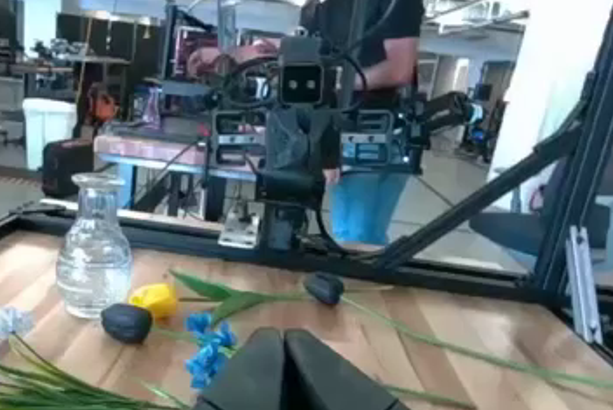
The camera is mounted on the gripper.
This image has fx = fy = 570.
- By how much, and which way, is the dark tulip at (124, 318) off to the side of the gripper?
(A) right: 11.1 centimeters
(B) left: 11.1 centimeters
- B
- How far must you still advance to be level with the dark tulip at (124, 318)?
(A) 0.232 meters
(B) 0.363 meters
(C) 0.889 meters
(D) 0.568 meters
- B
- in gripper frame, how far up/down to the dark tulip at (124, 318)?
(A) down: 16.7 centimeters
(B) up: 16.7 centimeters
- A
